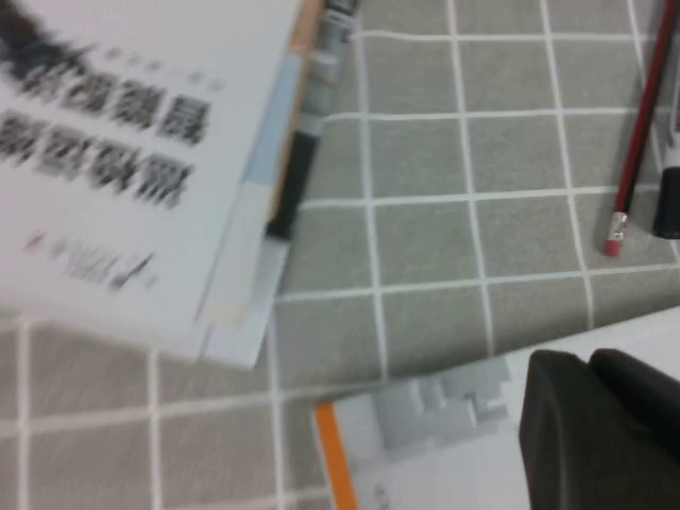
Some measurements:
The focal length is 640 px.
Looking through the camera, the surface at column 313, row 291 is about 27.8 centimeters away.
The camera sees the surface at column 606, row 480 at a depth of 6.9 centimeters.
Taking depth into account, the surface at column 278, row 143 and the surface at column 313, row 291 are 6.5 centimeters apart.
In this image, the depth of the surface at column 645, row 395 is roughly 9.5 centimeters.
